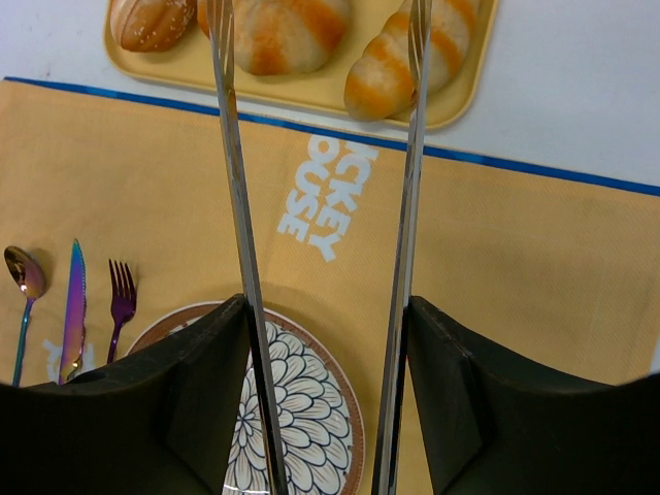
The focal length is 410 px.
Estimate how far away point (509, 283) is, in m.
0.296
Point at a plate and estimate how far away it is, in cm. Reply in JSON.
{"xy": [322, 427], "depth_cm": 31.6}
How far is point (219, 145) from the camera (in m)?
0.333
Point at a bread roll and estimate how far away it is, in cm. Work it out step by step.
Location: (142, 25)
Edges: (110, 25), (187, 25)
Apparent span = 187 - 110 = 77 px
True span: about 5.5 cm
Distance from the camera = focal length * true span / apparent span = 410 * 5.5 / 77 = 29.3 cm
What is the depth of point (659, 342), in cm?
28.0
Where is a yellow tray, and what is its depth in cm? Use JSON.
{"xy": [184, 66], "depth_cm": 33.6}
